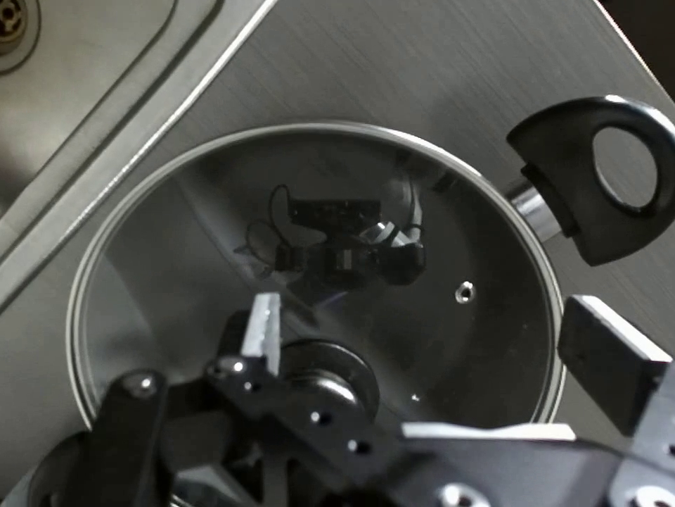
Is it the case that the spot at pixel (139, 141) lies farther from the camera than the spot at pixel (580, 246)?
Yes

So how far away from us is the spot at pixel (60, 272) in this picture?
Somewhere near 0.367 m.

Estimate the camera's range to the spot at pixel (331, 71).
Roughly 0.322 m.

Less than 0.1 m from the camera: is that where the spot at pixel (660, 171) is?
No

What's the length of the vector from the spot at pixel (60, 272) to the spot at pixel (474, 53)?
Roughly 0.318 m in a straight line.

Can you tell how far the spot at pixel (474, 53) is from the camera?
Looks like 0.318 m.

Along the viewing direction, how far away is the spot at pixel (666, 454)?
Somewhere near 0.085 m.

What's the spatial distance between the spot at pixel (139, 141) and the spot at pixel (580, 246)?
I get 0.270 m.

